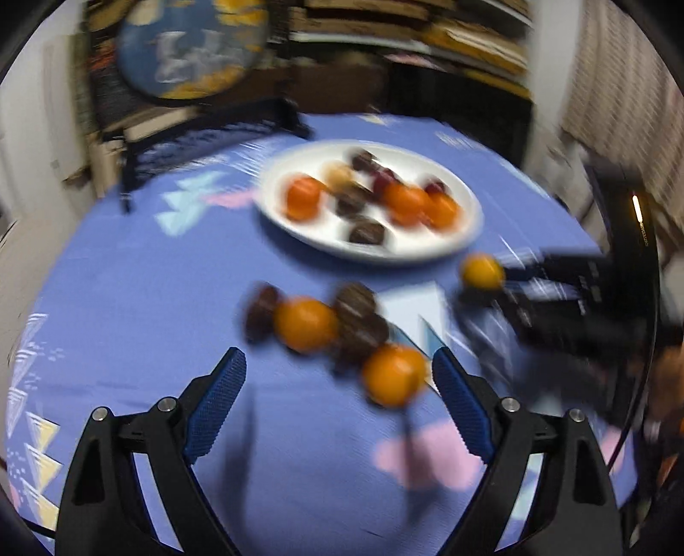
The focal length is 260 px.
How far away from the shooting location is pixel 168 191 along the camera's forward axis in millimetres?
335

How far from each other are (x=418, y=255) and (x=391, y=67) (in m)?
1.141

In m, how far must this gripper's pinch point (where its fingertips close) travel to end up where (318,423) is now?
0.056

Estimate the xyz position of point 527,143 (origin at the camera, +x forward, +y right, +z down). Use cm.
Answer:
(112.4, 115.5, -84.2)

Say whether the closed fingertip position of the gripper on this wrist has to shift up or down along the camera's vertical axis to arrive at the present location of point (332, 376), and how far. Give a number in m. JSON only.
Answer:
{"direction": "down", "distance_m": 0.028}

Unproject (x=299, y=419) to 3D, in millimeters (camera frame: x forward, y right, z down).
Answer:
(145, -24, 86)

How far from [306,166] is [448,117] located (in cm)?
112.7

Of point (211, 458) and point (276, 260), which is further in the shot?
point (276, 260)

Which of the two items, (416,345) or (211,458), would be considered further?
(416,345)

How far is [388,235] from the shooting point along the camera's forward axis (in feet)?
0.744

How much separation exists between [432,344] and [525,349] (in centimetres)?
9.0

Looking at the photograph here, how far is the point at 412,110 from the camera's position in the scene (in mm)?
1037

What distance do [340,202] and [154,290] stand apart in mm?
207

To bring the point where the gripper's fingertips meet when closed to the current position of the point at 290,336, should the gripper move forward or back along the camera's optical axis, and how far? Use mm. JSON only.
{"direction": "forward", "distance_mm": 29}

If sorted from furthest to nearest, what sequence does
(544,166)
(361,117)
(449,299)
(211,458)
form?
(544,166) → (361,117) → (449,299) → (211,458)

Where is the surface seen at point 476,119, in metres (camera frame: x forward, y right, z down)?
(1.039, 0.719, -0.838)

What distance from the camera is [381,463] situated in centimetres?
12.7

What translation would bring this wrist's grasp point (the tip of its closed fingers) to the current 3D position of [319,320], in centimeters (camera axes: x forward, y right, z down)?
(3.2, -1.2, -1.0)

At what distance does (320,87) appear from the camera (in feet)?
3.126

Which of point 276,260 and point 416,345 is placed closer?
point 416,345

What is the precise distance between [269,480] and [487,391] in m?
0.127

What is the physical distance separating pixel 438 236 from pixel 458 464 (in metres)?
0.215

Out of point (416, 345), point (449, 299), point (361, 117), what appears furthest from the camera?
point (361, 117)

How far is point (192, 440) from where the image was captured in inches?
2.35

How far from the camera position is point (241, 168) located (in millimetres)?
378

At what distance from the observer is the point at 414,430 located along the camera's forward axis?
14.1 cm

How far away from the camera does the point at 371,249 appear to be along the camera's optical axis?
0.650ft
